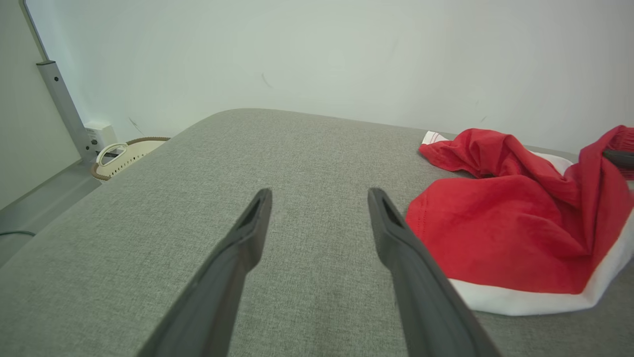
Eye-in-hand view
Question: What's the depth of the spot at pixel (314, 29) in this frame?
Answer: about 53.6 centimetres

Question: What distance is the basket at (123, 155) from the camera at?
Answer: about 70.1 centimetres

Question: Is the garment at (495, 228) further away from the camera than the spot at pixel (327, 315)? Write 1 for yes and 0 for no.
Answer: 1

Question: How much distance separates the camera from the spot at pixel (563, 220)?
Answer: about 20.8 centimetres

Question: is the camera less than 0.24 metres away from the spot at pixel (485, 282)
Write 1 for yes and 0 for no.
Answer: 1

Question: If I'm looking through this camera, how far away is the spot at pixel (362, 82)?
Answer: about 57.3 centimetres

